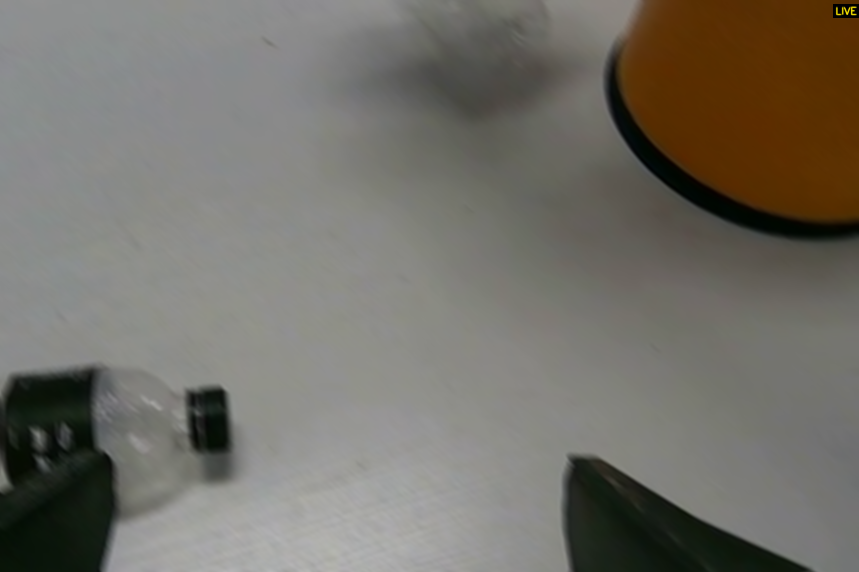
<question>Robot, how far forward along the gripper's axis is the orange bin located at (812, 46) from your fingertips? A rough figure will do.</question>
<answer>325 mm in the pointing direction.</answer>
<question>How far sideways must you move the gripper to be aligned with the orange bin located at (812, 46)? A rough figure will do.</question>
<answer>Estimate: 240 mm right.</answer>
